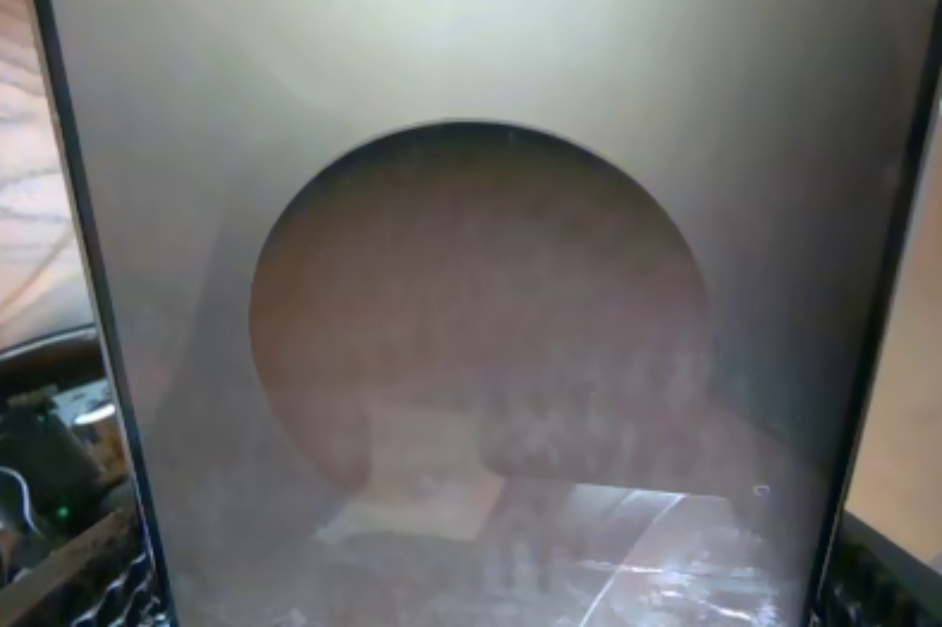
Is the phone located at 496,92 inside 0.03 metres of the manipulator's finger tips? no
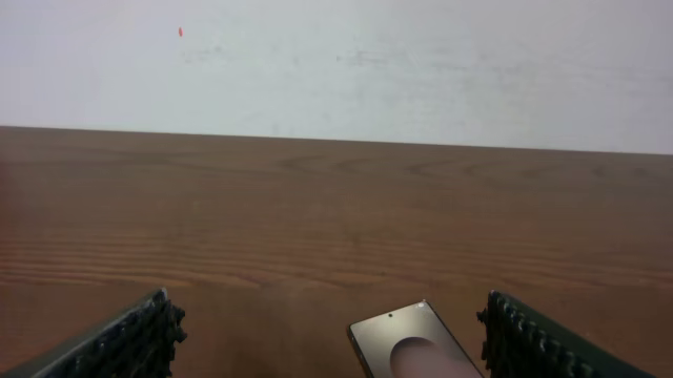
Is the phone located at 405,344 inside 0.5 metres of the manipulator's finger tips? yes
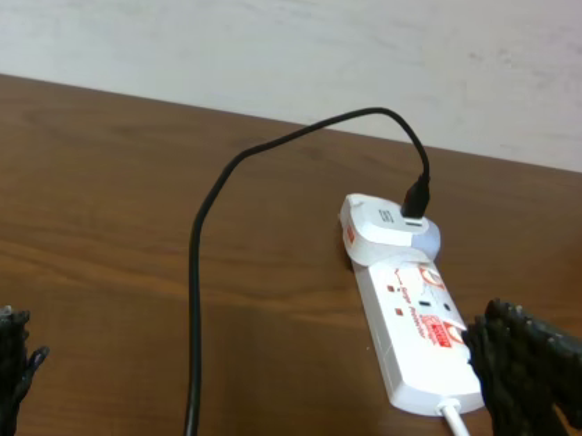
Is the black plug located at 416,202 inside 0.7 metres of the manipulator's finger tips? yes
